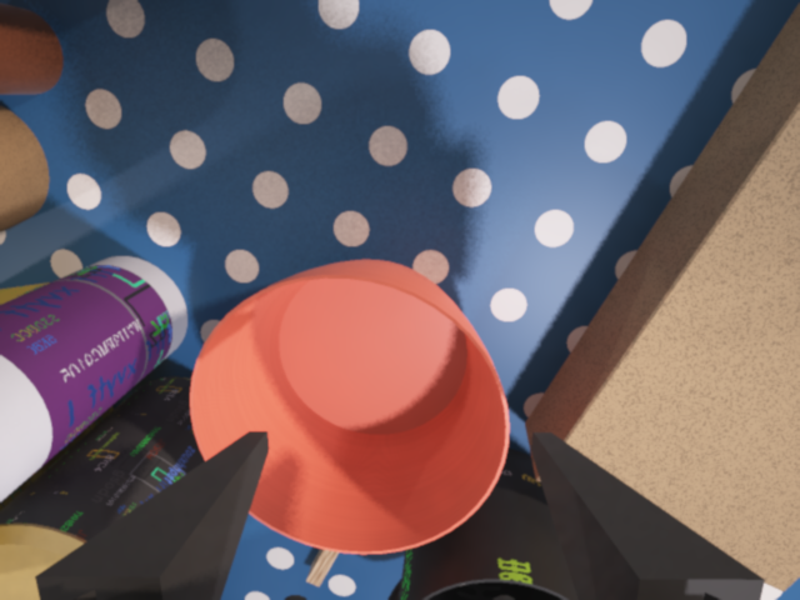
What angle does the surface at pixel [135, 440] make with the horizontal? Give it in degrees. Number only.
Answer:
90
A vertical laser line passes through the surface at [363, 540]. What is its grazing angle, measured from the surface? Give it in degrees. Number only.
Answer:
6
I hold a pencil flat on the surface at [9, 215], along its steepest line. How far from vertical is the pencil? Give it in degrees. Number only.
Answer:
7
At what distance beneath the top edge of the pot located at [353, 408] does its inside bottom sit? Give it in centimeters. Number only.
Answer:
6.3
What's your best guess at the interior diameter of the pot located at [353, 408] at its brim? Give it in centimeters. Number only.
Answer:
11.6
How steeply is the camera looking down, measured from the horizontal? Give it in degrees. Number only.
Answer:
69
